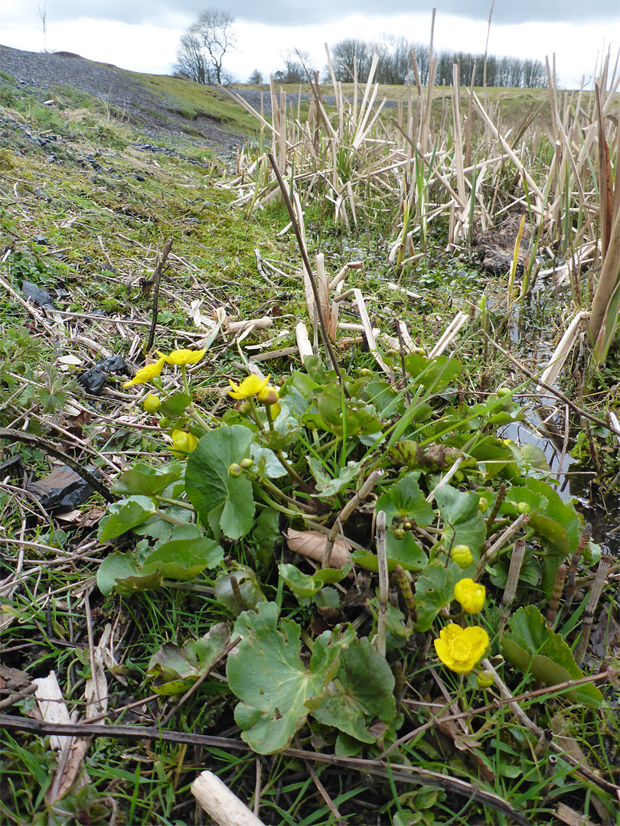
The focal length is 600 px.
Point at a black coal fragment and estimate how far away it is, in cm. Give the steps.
Location: (63, 489)
Opposite edges: (31, 492), (100, 477)
Size in the image = √((100 - 31)² + (492 - 477)²) = 71 px
Physical size ≈ 7.0 cm
Depth = focal length · physical size / size in the image = 600 · 7.0 / 71 = 59.2 cm
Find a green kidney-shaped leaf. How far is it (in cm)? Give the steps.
Location: (278, 677)
Opposite edges: (261, 752), (291, 620)
Size in the image = √((291 - 261)² + (752 - 620)²) = 135 px
Physical size ≈ 8.9 cm
Depth = focal length · physical size / size in the image = 600 · 8.9 / 135 = 39.6 cm
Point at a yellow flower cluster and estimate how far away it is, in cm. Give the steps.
Location: (468, 638)
Opposite edges: (457, 672), (472, 580)
Size in the image = √((472 - 457)² + (672 - 580)²) = 93 px
Physical size ≈ 5.6 cm
Depth = focal length · physical size / size in the image = 600 · 5.6 / 93 = 36.1 cm
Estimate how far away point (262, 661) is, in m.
0.400
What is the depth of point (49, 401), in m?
0.642
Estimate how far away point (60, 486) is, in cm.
58.6
